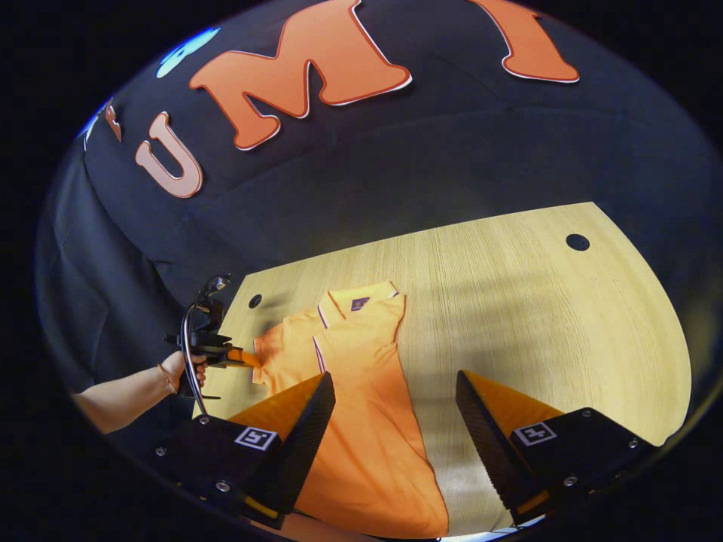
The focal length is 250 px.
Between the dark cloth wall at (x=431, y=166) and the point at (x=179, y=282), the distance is 0.95 m.
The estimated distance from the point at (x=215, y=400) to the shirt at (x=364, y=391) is 0.41 m.
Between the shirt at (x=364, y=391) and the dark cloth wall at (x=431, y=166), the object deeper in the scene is the dark cloth wall.
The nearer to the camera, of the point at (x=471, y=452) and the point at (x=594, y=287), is the point at (x=471, y=452).
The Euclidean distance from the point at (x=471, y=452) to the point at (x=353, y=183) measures 0.56 m.
